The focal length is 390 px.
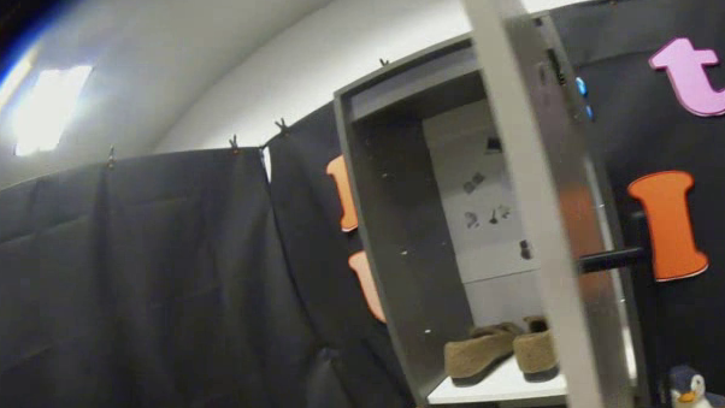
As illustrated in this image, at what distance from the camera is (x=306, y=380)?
1.259 metres

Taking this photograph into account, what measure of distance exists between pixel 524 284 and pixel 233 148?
4.298 ft

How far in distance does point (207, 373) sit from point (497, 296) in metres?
0.968

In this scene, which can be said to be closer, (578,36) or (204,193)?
(578,36)

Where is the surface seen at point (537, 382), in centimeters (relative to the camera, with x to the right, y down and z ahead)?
(24.7, 29.8, 47.7)

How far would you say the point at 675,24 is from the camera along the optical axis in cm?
72.8

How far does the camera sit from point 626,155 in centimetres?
81.3

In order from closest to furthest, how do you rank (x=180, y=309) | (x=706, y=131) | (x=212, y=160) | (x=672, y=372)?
(x=672, y=372) < (x=706, y=131) < (x=180, y=309) < (x=212, y=160)

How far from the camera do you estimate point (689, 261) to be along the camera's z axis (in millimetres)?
688

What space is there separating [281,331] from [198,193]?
66.0 cm

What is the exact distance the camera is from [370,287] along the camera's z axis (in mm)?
1248

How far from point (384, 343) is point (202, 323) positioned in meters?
0.634

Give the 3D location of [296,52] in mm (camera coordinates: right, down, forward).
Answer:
(-380, -834, 1754)

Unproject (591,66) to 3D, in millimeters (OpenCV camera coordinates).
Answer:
(549, -467, 886)

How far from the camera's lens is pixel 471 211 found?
84.2 centimetres

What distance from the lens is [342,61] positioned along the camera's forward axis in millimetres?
1529

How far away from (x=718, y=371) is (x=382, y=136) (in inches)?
40.81

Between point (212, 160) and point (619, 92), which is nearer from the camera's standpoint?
point (619, 92)

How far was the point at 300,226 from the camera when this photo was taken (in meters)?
1.425

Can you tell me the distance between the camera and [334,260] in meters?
1.344

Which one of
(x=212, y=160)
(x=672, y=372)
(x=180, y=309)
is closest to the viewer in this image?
(x=672, y=372)

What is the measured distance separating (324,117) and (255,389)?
3.532ft

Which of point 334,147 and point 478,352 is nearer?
point 478,352
